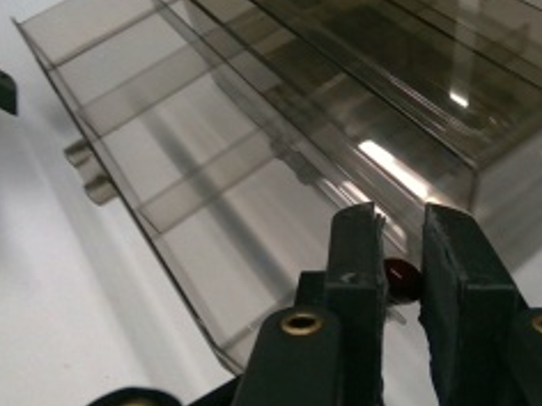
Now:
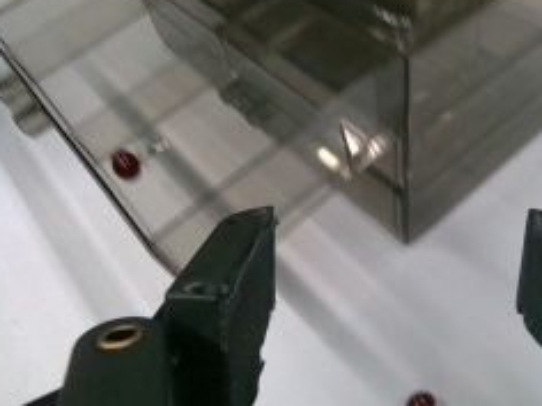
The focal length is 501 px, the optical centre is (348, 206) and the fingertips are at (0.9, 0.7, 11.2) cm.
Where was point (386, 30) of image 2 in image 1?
[457, 143]
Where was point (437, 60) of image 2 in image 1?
[502, 173]
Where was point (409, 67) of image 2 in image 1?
[478, 182]
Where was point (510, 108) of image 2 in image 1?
out of view
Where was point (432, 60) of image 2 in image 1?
[498, 174]
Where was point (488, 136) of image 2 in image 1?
[539, 220]
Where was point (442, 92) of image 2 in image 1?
[503, 195]
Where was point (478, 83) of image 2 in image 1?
[536, 182]
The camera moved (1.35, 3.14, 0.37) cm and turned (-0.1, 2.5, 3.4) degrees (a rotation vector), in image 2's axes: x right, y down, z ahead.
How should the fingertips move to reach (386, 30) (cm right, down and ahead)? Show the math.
Match in image 1: (457, 143)
Lens distortion: small
Corrected for the turn = (457, 143) rotated by (0.1, -2.5, -3.4) degrees = (430, 137)
Disparity in y = 137 - 30 = 107 px
Pixels from centre = 137 - 206 = -69 px
Depth = (focal length · move down - pixels from centre · move ahead) / disparity = (501 · 3.14 - (-69) · 0.37) / 107 = (1573.14 - (-25.53)) / 107 = 1598.67 / 107 = 14.9 cm
Right of the camera = (x - centre x) · depth / focal length = (386 - 348) · 14.9 / 501 = 1.1 cm
Down from the camera = (y - centre y) · depth / focal length = (30 - 206) · 14.9 / 501 = -5.2 cm
From the fingertips = (right, down, depth) - fingertips = (1.1, -5.2, 14.9) - (0.9, 0.7, 11.2) = (0.2, -5.9, 3.7) cm
Would the fingertips close on that exact spot? no
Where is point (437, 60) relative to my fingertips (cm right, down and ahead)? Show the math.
Match in image 1: (502, 173)
Lens distortion: small
Corrected for the turn = (502, 173) rotated by (0.1, -2.5, -3.4) degrees = (476, 164)
Disparity in y = 164 - 60 = 104 px
Pixels from centre = 164 - 206 = -42 px
Depth = (focal length · move down - pixels from centre · move ahead) / disparity = (501 · 3.14 - (-42) · 0.37) / 104 = (1573.14 - (-15.54)) / 104 = 1588.68 / 104 = 15.3 cm
Right of the camera = (x - centre x) · depth / focal length = (437 - 348) · 15.3 / 501 = 2.7 cm
Down from the camera = (y - centre y) · depth / focal length = (60 - 206) · 15.3 / 501 = -4.5 cm
From the fingertips = (right, down, depth) - fingertips = (2.7, -4.5, 15.3) - (0.9, 0.7, 11.2) = (1.8, -5.2, 4.1) cm
Would the fingertips close on that exact spot? no
